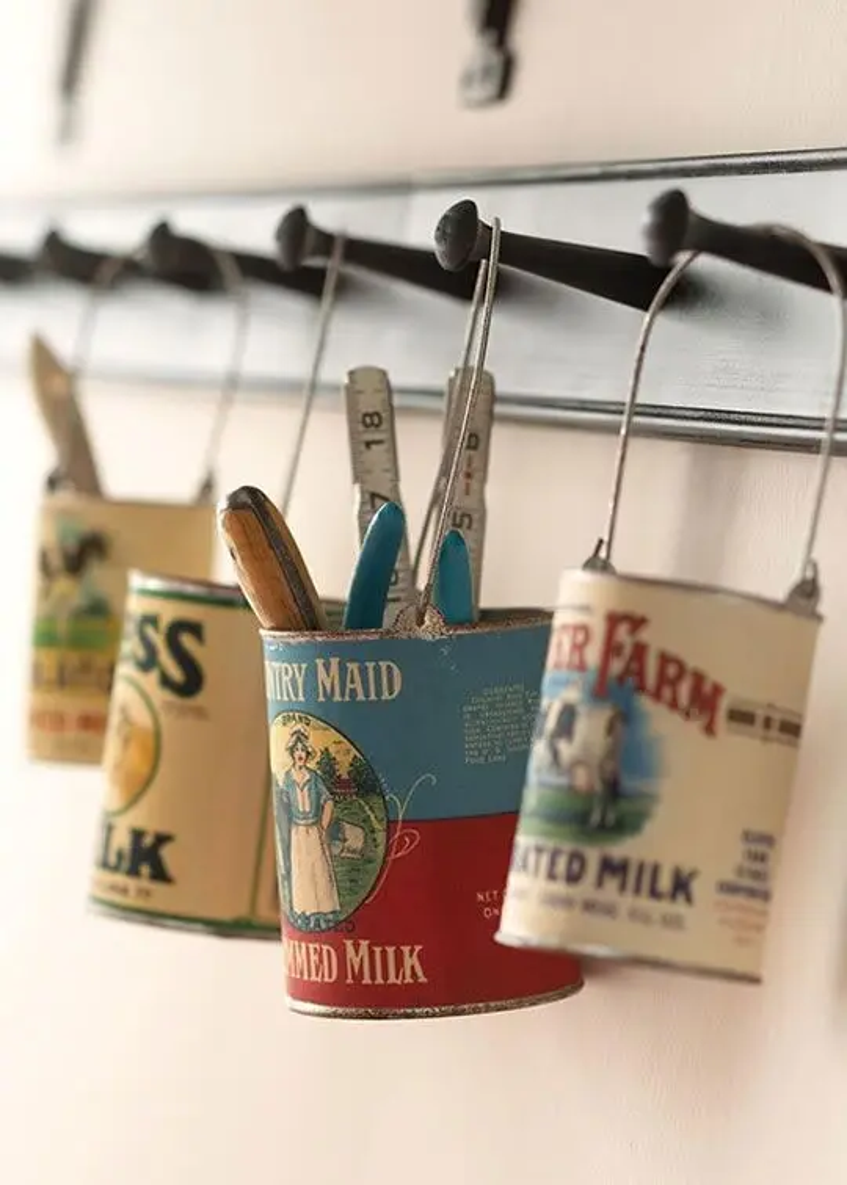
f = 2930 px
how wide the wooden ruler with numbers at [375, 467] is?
~1.5cm
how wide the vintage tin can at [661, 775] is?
~7.4cm
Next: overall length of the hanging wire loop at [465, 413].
~13.5cm
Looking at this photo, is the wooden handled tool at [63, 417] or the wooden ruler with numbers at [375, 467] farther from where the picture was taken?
the wooden handled tool
